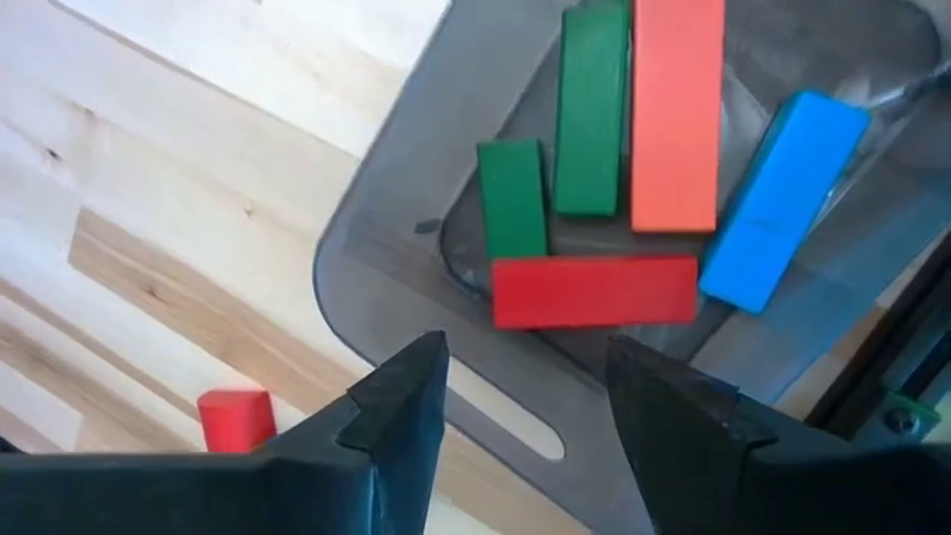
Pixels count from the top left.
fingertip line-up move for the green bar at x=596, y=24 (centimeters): right: 3 / up: 8
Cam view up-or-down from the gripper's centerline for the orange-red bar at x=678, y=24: up
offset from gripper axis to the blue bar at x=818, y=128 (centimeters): right: 10 / up: 4
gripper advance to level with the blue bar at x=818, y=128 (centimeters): 7
